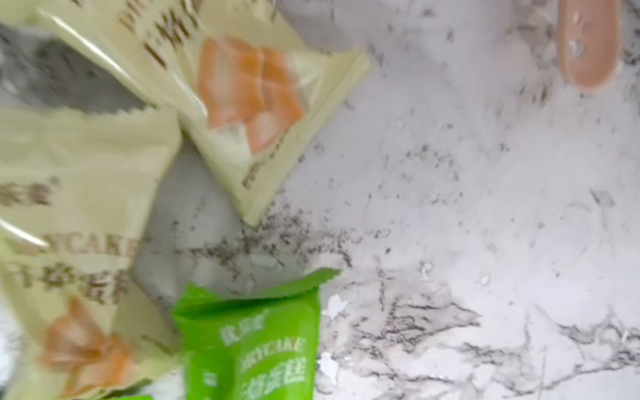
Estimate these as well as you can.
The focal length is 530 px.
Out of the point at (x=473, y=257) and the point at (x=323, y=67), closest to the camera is the point at (x=323, y=67).
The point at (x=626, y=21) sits 8.1 in from the camera.
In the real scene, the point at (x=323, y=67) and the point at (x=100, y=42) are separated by 2.2 in, point to point.
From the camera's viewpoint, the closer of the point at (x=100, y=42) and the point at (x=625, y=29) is the point at (x=100, y=42).
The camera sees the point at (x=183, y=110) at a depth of 4.7 in.
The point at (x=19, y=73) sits 5.0 in from the camera.
